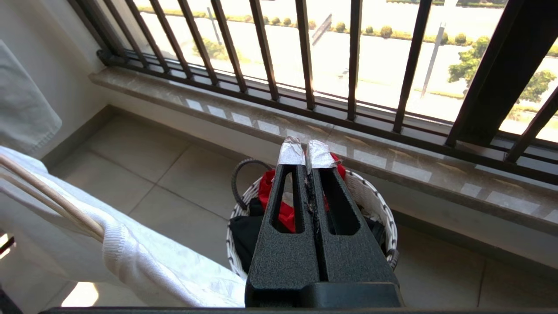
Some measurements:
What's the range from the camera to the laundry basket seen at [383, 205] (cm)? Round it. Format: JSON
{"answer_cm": 65}
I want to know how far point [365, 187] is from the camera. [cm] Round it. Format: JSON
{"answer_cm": 69}
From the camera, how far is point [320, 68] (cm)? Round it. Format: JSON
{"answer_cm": 80}
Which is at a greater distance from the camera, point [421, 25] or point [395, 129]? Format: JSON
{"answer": "point [395, 129]"}
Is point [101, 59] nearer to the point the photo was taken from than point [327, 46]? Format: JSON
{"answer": false}
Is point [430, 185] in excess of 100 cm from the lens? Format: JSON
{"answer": false}
